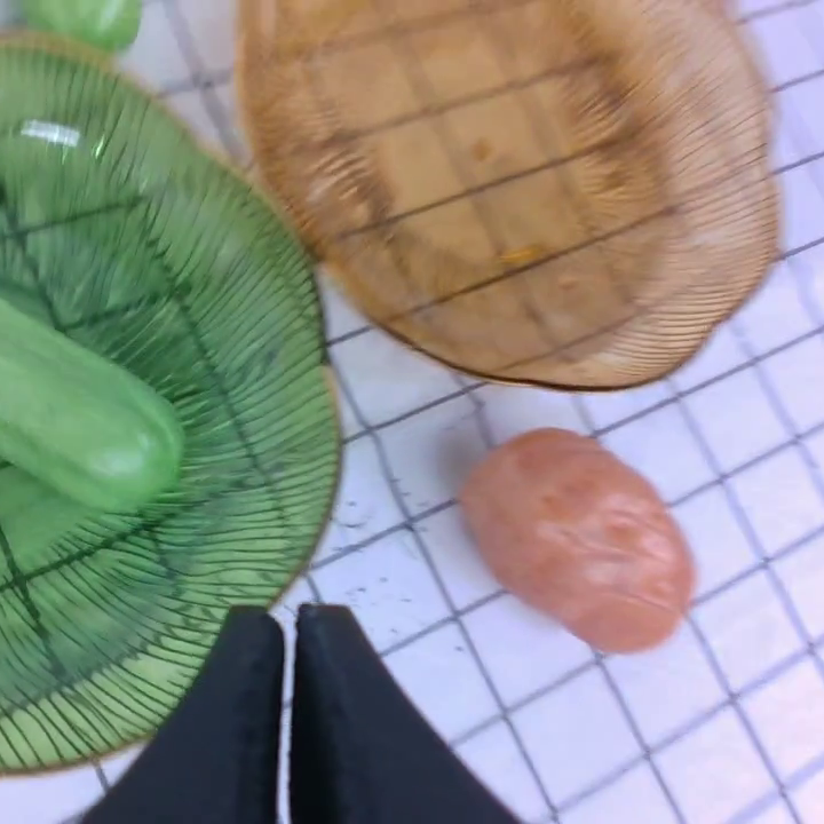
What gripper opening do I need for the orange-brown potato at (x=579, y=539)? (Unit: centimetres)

6.1 cm, roughly.

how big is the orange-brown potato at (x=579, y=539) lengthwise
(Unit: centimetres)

around 9.0 cm

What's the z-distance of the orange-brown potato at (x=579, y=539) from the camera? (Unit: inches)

14.0 in.

